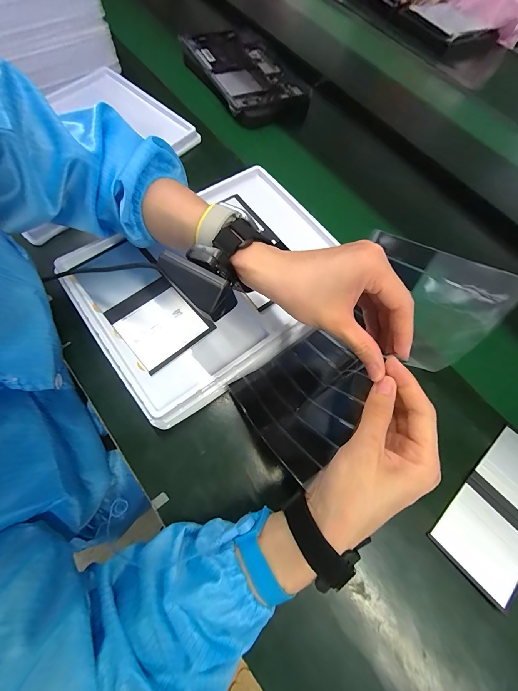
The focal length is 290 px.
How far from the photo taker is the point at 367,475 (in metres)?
0.201

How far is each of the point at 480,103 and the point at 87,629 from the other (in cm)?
113.9

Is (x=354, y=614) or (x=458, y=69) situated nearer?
(x=354, y=614)

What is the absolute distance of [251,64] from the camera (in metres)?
0.581

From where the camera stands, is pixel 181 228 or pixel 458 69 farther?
pixel 458 69

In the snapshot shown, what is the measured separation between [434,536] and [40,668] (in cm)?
35.0

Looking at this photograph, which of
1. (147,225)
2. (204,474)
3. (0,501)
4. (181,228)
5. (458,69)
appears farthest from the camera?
(458,69)

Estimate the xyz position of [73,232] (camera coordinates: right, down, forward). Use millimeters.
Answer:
(-266, -162, 413)

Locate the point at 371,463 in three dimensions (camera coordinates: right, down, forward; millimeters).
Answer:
(80, 84, 204)

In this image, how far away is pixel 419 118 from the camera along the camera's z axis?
0.665 m

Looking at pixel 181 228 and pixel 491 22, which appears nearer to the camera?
pixel 181 228

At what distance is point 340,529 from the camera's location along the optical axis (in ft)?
0.660

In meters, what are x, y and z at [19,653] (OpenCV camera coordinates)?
(-0.148, 0.190, 0.178)

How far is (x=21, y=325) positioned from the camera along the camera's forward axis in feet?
0.868

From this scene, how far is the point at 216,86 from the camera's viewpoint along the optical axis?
54.7 cm

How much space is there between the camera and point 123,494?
15.49 inches

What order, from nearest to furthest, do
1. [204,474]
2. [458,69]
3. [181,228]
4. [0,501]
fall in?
[0,501], [181,228], [204,474], [458,69]

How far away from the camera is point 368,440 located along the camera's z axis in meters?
0.211

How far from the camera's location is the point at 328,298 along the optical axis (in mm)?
219

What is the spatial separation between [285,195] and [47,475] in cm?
43.3

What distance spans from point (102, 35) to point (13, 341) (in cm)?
58.7

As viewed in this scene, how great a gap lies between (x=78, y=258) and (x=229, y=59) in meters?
0.531

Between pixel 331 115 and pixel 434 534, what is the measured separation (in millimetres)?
765
